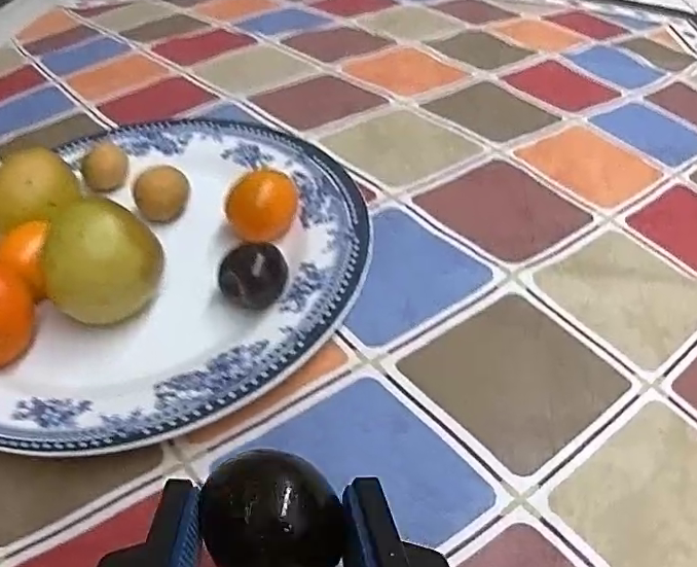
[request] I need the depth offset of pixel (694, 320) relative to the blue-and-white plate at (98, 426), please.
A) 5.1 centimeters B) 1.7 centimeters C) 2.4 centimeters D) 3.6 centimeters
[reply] A
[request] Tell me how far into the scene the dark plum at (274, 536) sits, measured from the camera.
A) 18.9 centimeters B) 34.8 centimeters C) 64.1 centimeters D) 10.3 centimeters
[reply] D
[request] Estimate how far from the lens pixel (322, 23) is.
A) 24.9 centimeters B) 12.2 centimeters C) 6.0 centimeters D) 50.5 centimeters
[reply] D
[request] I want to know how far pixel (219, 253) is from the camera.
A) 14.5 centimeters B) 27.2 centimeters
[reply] B
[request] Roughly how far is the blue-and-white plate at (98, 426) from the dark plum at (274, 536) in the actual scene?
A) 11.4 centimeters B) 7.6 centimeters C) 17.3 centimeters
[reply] A
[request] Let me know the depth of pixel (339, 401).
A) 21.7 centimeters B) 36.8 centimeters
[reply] A
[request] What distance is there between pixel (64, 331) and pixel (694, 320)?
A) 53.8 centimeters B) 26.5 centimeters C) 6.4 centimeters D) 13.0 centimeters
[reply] B
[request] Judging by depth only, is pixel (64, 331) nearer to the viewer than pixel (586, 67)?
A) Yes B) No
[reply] A
